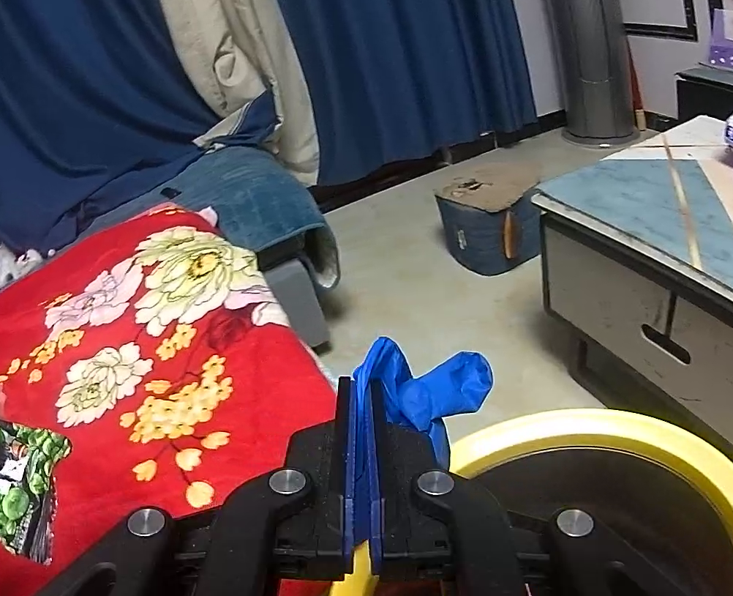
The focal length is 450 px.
Distance (the spot at pixel (227, 548), the spot at pixel (129, 263)) (millimetres)	554
Distance (the spot at pixel (341, 310), the spot at pixel (489, 113)) (millimetres)	1328
Distance (the spot at pixel (409, 416), the spot at pixel (530, 321)) (millimetres)	1073
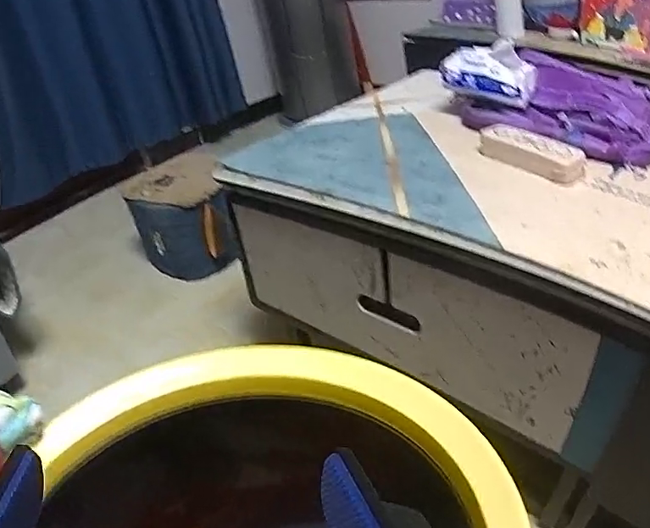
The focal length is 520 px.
Distance (the spot at pixel (186, 41), the spot at pixel (92, 154)) (millimetres)	616
Distance (the spot at pixel (536, 486), the spot at pixel (541, 100)) (millimetres)	595
Distance (the spot at pixel (19, 117), the spot at pixel (150, 164)) (millimetres)	642
